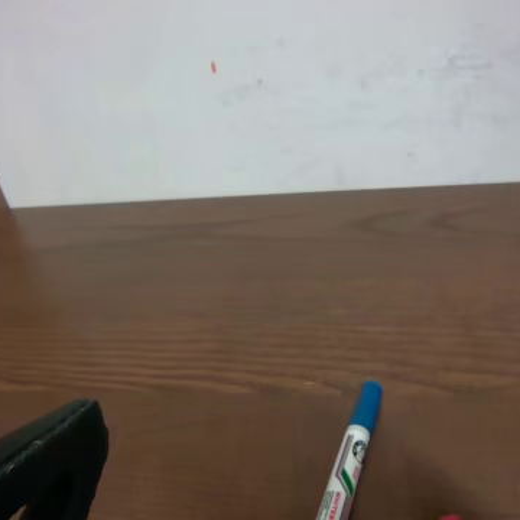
> What 3D move, in the hand's own frame, puts the fingertips on the blue marker located at <348, 462> in mm? Leave out the unit. Use signs: + is right and down and forward.
17, 142, 113
> Current distance from fingertips to the blue cap located at <370, 392> in mm? Leave out the unit.
220
